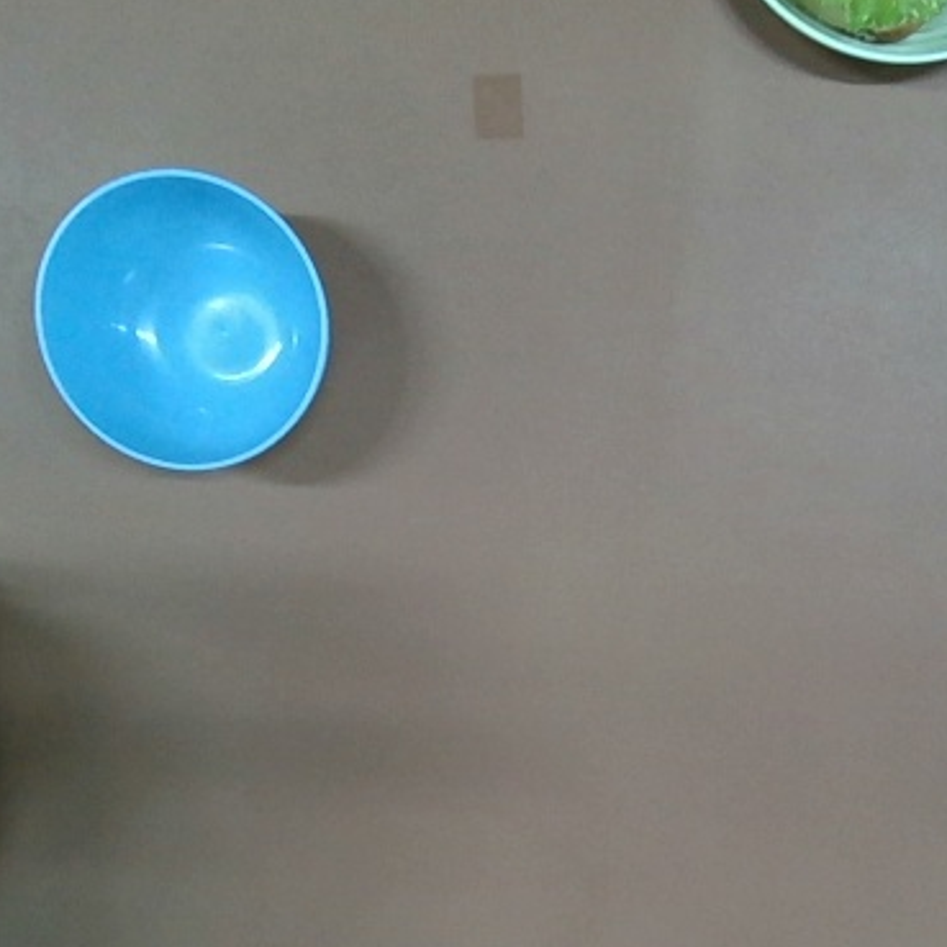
The blue bowl near (178, 301): how wide? A rough figure will do. Write numbers in words. Answer: Five inches.
